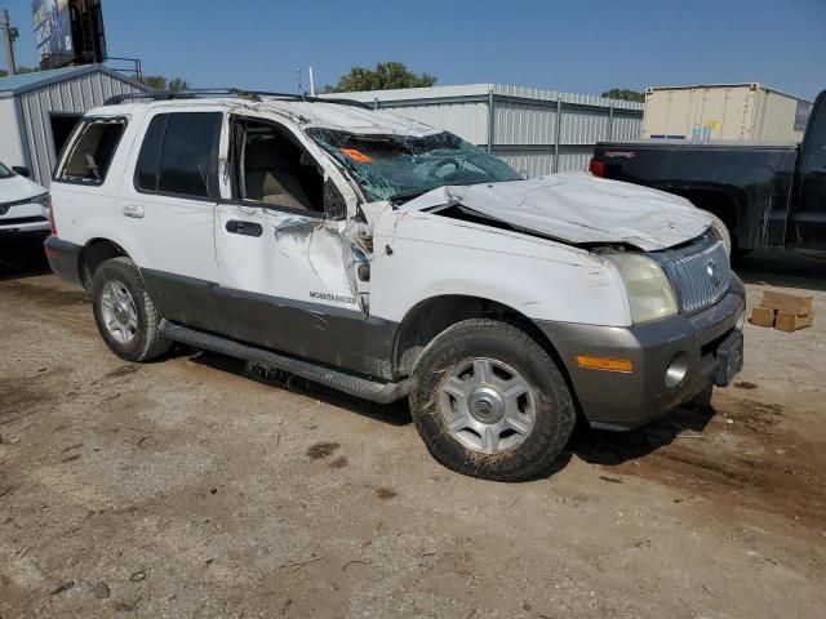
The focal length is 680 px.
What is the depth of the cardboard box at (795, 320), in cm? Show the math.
Endpoints: (774, 321), (812, 323)
Actual span ~ 33.9 cm
Span in pixels = sqrt((812 - 774)**2 + (323 - 321)**2) = 38 px
Depth = focal length * actual span / span in pixels = 680 * 33.9 / 38 = 606.6 cm
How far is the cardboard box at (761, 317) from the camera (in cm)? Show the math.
Endpoints: (748, 317), (775, 317)
Actual span ~ 24.1 cm
Span in pixels = 775 - 748 = 27 px
Depth = focal length * actual span / span in pixels = 680 * 24.1 / 27 = 607.0 cm
